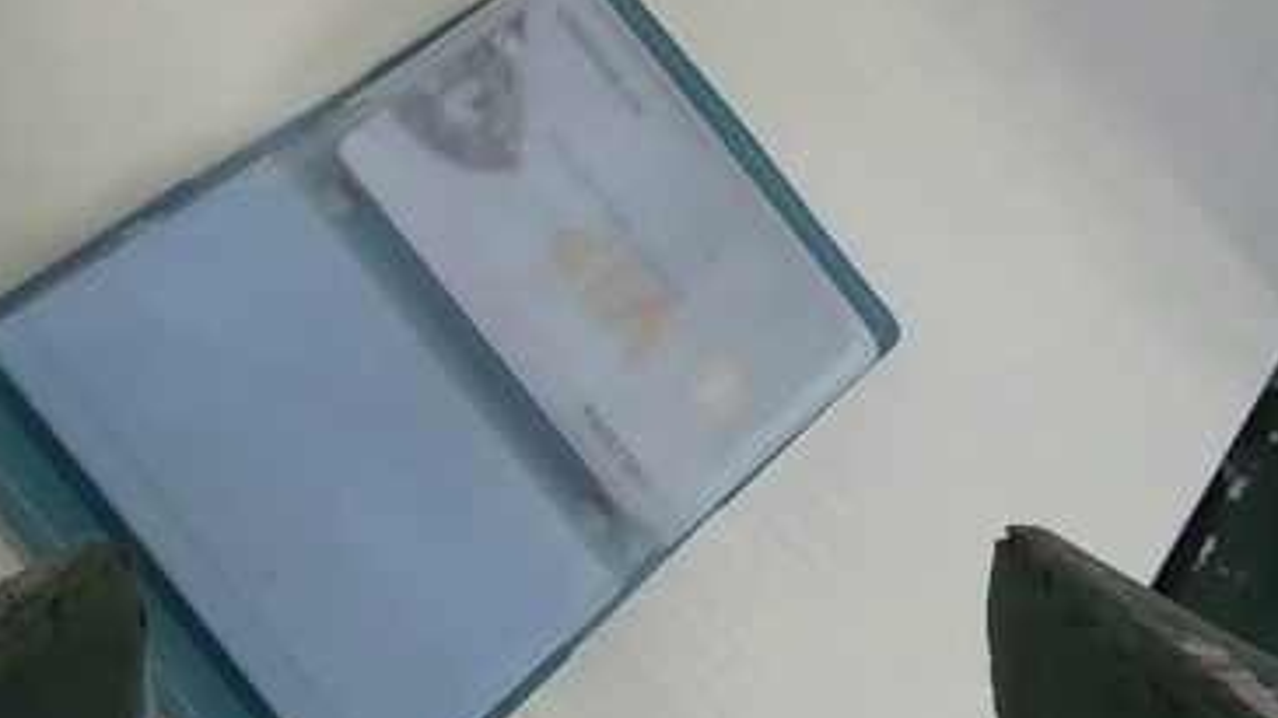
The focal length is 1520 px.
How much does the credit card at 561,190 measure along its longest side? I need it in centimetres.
9.4cm
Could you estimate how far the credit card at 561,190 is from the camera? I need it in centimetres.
26.9cm
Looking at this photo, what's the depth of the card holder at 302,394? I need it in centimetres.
24.7cm
